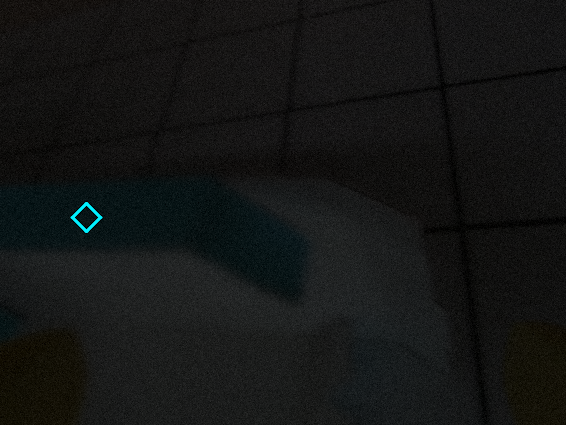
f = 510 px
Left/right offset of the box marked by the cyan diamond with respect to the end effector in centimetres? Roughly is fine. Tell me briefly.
6 centimeters left, approximately.
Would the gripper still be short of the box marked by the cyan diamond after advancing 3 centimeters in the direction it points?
yes
